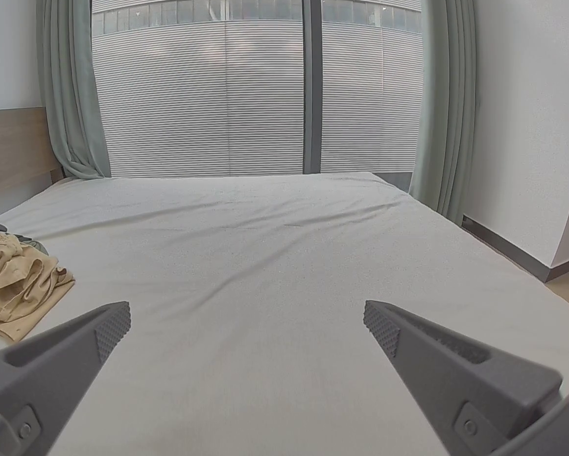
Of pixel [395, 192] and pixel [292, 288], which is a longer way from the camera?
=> Pixel [395, 192].
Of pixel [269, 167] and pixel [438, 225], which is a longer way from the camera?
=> Pixel [269, 167].
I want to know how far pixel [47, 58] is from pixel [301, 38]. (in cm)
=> 155cm.
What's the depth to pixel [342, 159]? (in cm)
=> 152cm.
